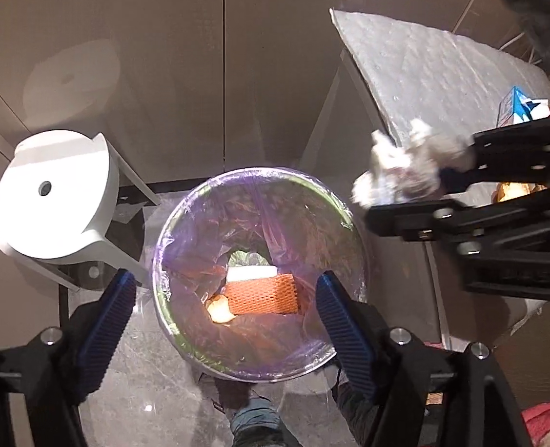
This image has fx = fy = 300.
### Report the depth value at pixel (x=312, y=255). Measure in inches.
19

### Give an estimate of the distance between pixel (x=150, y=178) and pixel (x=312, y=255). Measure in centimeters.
56

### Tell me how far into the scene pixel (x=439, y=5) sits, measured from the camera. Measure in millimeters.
367

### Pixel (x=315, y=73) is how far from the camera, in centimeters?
52

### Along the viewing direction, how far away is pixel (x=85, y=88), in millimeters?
422

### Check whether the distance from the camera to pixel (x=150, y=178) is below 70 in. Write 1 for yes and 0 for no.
1

